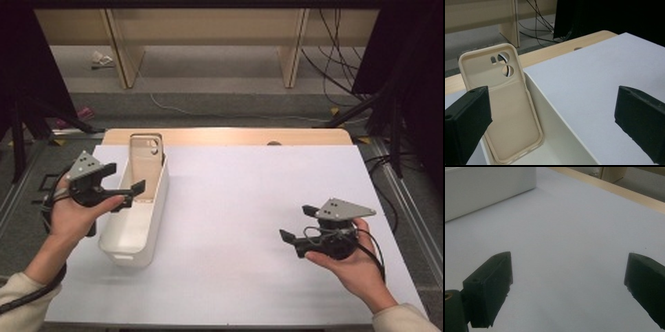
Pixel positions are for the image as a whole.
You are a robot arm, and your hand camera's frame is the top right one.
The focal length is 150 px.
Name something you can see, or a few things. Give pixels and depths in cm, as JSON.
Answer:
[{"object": "phone case", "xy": [505, 103], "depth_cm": 22.3}]

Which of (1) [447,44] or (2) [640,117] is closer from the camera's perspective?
(2) [640,117]

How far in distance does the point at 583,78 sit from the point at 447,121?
1.211 feet

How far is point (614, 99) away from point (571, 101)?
10.1cm

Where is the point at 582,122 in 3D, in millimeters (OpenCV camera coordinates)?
(53, 78, 299)

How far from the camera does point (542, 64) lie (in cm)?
43.2

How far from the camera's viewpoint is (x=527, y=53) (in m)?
0.51

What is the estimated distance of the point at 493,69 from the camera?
0.21 metres

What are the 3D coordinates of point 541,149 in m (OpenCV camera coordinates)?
(-0.023, 0.111, 0.246)

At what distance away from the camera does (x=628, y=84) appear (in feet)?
1.32

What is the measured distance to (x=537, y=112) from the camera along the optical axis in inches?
9.78

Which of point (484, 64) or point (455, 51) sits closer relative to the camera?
point (484, 64)

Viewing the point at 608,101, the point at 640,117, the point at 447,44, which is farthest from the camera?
the point at 447,44

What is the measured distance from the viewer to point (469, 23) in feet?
4.41

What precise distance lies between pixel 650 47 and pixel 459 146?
2.103 ft

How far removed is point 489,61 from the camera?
0.21m

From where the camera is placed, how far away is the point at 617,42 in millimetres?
569

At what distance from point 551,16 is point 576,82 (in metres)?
1.65
